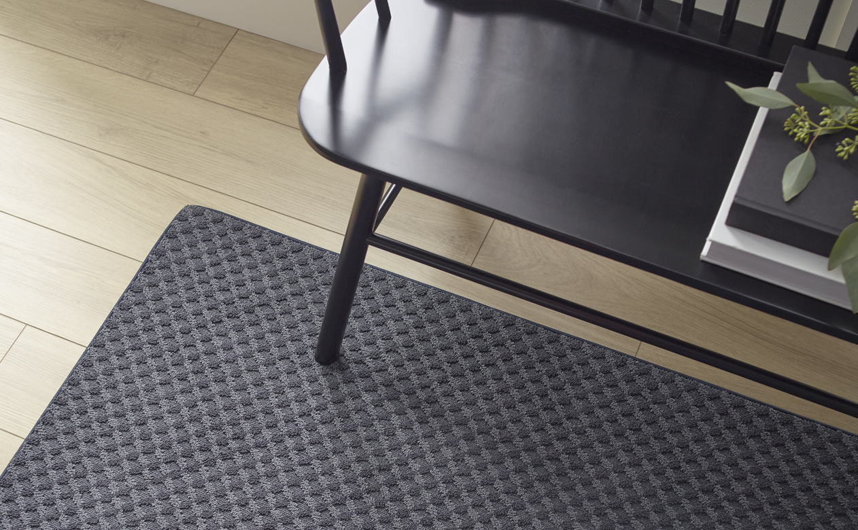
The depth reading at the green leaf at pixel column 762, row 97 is 5.2ft.
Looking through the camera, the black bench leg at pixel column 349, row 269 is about 6.5ft away.
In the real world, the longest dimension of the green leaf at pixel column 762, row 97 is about 0.3ft.
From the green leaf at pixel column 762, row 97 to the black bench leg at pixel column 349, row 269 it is 2.5ft.
